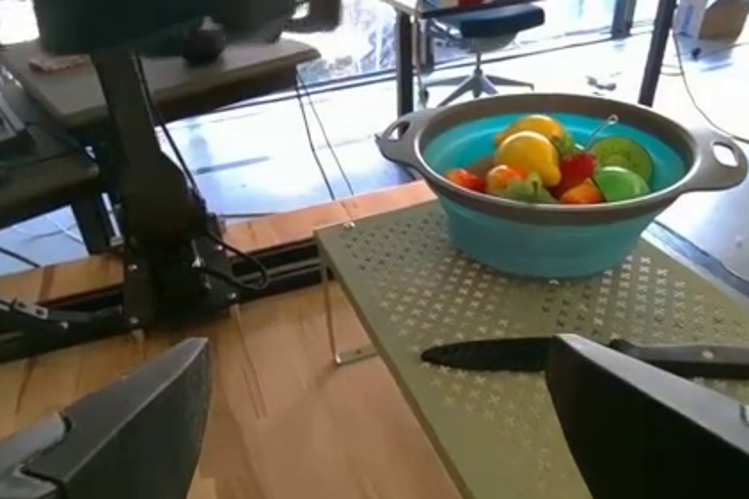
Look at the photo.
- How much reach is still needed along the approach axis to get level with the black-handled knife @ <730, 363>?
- About 183mm.
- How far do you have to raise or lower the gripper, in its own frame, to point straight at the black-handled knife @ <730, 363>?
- Down by 113mm.
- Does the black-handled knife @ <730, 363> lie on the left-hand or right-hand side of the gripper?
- Right.
